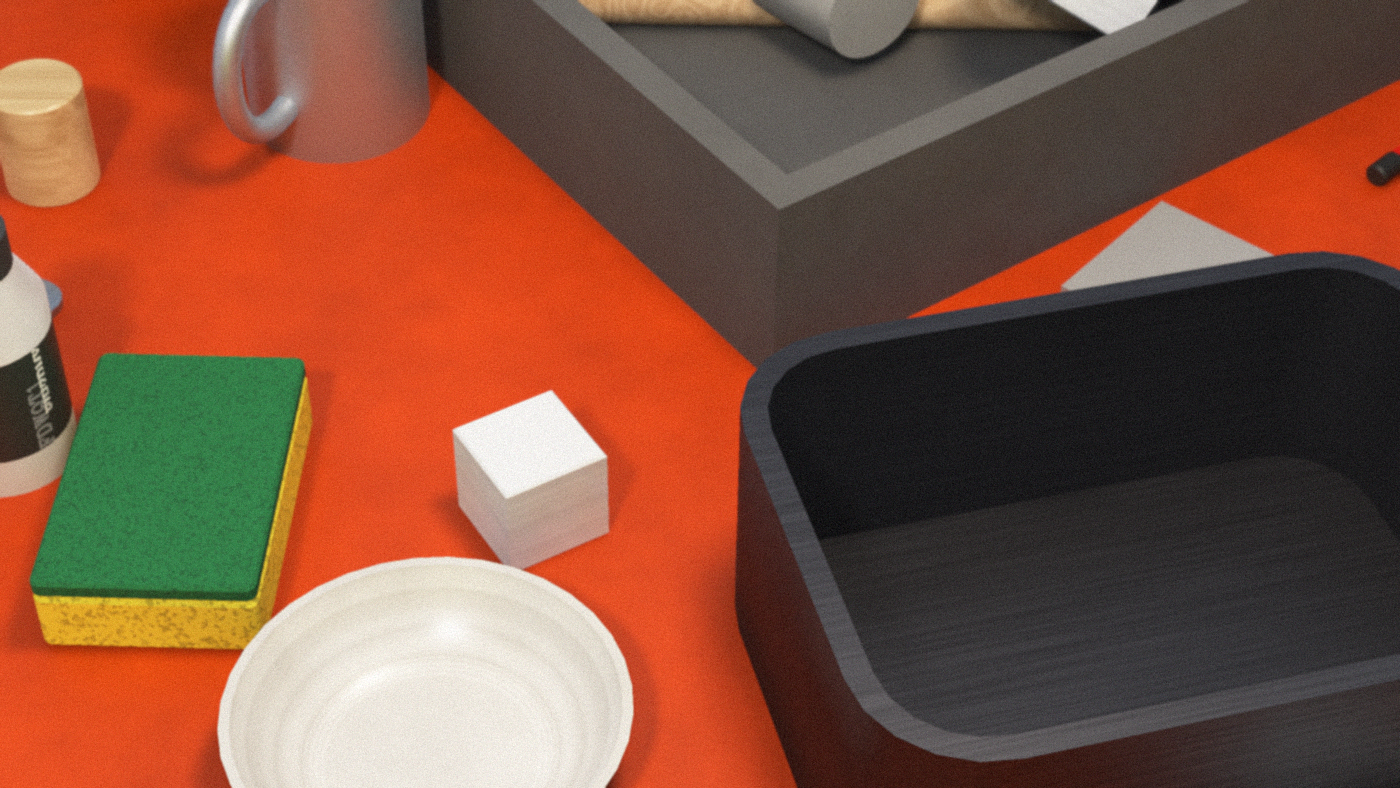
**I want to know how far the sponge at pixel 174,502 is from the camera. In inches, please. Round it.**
29 inches.

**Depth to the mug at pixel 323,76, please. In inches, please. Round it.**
35 inches.

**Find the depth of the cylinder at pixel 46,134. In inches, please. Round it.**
34 inches.

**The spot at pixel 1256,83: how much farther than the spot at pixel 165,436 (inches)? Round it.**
5 inches.

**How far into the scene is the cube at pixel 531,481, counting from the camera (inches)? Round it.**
29 inches.

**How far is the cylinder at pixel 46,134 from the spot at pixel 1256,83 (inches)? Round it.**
17 inches.

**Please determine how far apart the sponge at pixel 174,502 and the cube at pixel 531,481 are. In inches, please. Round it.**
4 inches.

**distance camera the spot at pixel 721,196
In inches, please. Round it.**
31 inches.

